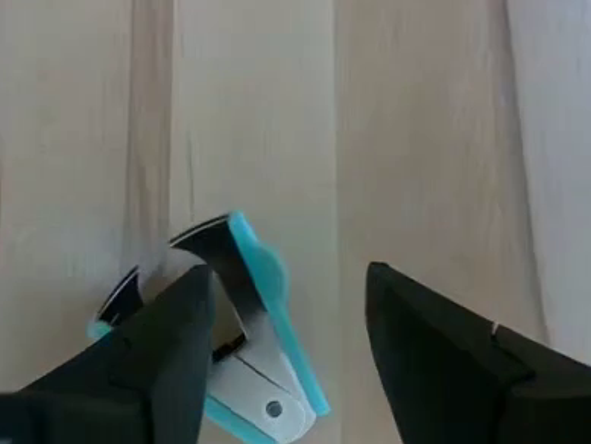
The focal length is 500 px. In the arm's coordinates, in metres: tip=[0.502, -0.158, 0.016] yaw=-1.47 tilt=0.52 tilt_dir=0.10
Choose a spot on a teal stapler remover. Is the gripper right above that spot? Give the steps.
Teal stapler remover: pixel (254, 289)
Spot straight below the gripper: (294, 290)
Offset right in the image ≈ -0.010 m
Offset up in the image ≈ 0.000 m
Image right, in the arm's axes = (cos(yaw), sin(yaw)) = (cos(-1.47), sin(-1.47)) = (0.101, -0.995)
Image up, in the arm's axes = (-sin(yaw), cos(yaw)) = (0.995, 0.101)
Move = offset right · image right + offset up · image up = -0.010 · (0.101, -0.995) + 0.000 · (0.995, 0.101) = (-0.001, 0.010) m
New position = tip + move = (0.502, -0.158) + (-0.001, 0.010) = (0.501, -0.148) m
Length of the move = √((-0.001)² + 0.010²) = 0.010 m
Lined up (within 0.02 m)? 0.010 < 0.02, so yes
